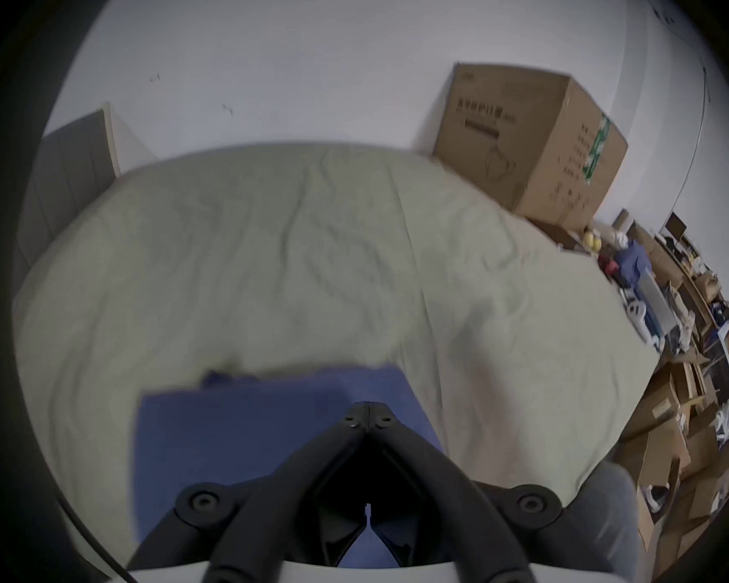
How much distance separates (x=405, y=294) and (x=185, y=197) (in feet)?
1.72

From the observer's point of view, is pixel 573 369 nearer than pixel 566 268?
Yes

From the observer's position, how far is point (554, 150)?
1.508 feet

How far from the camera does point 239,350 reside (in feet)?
0.68

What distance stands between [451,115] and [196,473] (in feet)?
4.16

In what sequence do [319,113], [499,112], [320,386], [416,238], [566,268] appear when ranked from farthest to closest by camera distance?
[319,113] → [499,112] → [566,268] → [416,238] → [320,386]

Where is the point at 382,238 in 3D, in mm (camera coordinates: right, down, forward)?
(29, -86, 376)

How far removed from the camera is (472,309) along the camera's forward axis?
0.968 feet

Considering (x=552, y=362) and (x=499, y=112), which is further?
(x=499, y=112)

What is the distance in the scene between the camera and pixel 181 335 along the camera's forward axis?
0.669 feet

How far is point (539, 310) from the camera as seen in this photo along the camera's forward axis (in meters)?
0.32

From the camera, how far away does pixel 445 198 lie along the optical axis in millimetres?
566

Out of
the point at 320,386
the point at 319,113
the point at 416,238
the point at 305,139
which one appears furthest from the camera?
the point at 305,139

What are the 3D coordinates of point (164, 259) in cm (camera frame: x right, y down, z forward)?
(-30.0, -5.0, 27.5)

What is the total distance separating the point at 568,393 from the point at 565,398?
0.039 ft

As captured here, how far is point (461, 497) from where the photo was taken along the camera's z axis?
4.3cm

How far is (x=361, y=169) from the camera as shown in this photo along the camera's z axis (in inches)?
24.47

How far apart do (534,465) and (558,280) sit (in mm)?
406

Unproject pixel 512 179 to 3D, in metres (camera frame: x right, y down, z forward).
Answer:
(0.457, -0.355, 0.602)

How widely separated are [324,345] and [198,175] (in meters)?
0.65

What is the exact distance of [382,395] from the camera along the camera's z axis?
0.19 m

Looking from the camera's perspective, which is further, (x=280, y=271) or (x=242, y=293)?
(x=280, y=271)

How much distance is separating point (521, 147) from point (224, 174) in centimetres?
85.6
